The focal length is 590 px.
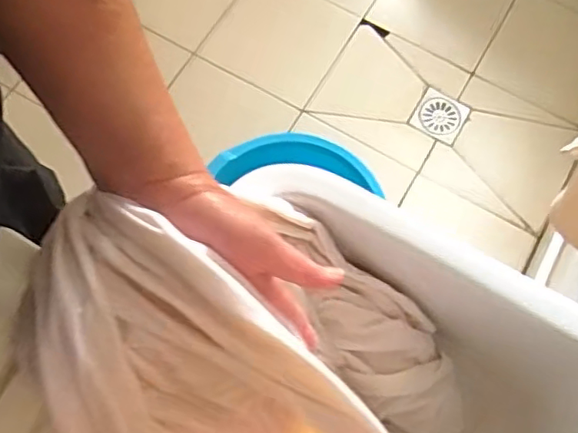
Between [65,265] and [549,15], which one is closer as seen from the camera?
[65,265]

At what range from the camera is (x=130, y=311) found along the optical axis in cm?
35.4

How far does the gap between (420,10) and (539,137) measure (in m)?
0.429

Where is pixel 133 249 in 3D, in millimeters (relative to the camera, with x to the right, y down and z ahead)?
(-90, 19, 347)

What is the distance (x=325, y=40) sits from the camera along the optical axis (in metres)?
1.460

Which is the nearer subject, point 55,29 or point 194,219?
point 55,29

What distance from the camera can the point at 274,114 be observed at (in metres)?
1.411

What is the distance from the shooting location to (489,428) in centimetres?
57.4

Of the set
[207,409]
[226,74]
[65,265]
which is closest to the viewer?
[65,265]

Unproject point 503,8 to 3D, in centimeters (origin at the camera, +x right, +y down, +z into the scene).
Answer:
(53.1, -51.8, 145.6)

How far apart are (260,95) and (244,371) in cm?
110.7

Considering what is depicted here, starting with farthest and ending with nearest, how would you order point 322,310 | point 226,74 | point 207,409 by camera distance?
point 226,74
point 322,310
point 207,409

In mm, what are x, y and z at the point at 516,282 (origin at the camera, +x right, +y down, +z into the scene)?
(181, 52, 468)

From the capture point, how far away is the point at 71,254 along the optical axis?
13.74 inches

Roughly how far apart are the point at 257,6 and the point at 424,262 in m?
1.194

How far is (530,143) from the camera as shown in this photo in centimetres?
136.0

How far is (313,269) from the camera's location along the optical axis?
37.5 centimetres

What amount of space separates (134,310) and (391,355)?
0.845 feet

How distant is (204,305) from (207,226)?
0.047 meters

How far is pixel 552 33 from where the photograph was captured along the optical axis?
142.9 cm

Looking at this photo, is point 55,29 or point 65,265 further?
point 65,265

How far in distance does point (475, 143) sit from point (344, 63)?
37.3 centimetres

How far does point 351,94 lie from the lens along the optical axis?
4.706 feet
